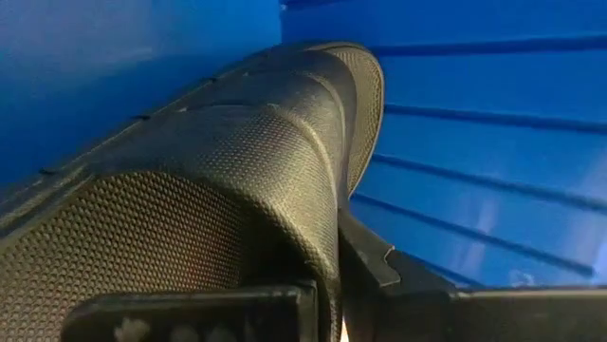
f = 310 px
> Point (36, 28) or point (417, 26): which one is nearer the camera? Use a full sentence.
Of point (36, 28) and point (417, 26), the camera is closer to point (36, 28).
> Point (592, 25) or point (527, 138): which one is nearer the camera? Use a full sentence.
Of point (592, 25) and point (527, 138), the camera is closer to point (592, 25).
> what is distance of point (557, 158) to the camera
[cm] A rough figure will do. Use a full sentence.
The camera is separated from point (557, 158) by 13 cm.
